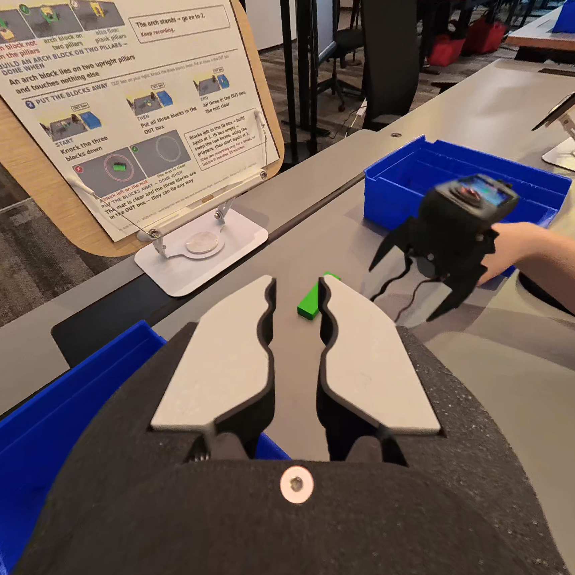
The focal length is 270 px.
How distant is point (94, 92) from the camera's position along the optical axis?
30.2 cm

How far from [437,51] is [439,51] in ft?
0.086

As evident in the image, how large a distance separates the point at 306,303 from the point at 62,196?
320 millimetres

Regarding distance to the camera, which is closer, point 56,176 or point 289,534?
point 289,534

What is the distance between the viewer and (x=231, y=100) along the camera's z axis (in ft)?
1.292

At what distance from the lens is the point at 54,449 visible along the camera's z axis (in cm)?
29.7

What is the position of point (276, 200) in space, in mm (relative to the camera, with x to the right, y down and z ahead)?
(-21, -202, 638)

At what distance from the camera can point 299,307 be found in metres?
0.416

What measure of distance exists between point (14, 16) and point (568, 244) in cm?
58.8

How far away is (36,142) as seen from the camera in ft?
0.939

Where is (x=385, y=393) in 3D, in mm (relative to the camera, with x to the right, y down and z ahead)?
(26, 28, 69)

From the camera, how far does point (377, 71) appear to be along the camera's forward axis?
1.180 metres

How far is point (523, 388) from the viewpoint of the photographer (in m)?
0.329

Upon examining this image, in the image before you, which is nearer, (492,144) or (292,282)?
(292,282)

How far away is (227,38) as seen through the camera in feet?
1.219

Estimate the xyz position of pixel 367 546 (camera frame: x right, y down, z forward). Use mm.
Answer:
(13, 41, 41)

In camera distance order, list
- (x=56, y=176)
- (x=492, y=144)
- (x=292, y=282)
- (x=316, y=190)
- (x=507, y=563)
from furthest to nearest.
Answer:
(x=492, y=144) > (x=316, y=190) > (x=292, y=282) > (x=56, y=176) > (x=507, y=563)

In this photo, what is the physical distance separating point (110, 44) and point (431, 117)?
104.2 cm

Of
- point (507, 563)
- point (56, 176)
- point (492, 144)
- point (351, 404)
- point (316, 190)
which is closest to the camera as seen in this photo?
point (507, 563)

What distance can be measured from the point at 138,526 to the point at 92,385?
323mm

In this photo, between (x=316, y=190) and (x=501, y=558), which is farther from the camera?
(x=316, y=190)

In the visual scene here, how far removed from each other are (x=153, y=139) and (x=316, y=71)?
2.705 feet

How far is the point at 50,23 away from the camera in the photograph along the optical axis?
0.274m
